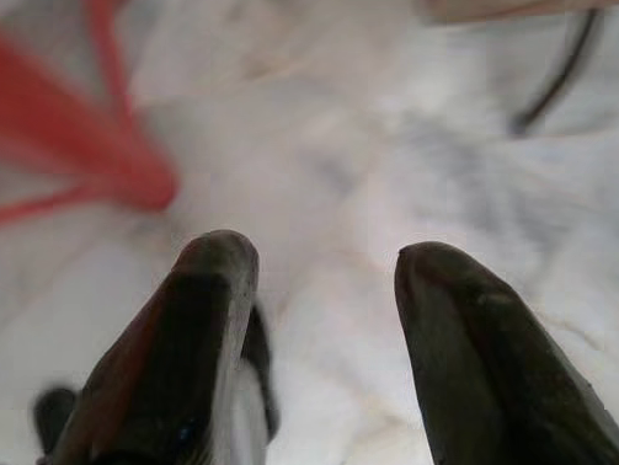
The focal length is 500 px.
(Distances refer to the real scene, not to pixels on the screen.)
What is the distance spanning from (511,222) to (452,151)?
4.66 inches

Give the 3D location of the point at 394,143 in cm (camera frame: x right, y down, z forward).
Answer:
(11.1, -11.7, 65.6)

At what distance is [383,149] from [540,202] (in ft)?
0.704

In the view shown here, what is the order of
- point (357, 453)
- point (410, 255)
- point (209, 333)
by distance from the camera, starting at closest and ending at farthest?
point (209, 333) → point (410, 255) → point (357, 453)

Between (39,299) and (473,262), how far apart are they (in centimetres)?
68.1

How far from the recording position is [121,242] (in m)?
0.647

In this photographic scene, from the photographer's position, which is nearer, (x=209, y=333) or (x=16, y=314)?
(x=209, y=333)

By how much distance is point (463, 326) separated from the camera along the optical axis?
0.071 metres

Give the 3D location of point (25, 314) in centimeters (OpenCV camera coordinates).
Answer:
(-37.6, 10.8, 63.7)

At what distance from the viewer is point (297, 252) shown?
64.1 centimetres

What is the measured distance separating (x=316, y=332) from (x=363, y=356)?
66 millimetres

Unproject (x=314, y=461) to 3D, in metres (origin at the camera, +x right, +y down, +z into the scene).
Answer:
(0.006, 0.290, 0.627)

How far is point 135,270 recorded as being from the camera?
0.642m

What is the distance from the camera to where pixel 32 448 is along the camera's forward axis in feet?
2.061

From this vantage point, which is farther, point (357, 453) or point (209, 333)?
point (357, 453)

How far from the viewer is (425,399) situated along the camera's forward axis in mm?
83

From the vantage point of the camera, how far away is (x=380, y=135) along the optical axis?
0.657 metres

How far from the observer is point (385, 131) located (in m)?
0.658

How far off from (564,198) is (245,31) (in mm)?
488

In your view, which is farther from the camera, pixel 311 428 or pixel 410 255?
pixel 311 428

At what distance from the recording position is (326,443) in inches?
24.70

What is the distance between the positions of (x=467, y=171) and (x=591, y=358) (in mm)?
285

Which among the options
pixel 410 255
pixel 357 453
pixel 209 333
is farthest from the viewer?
pixel 357 453
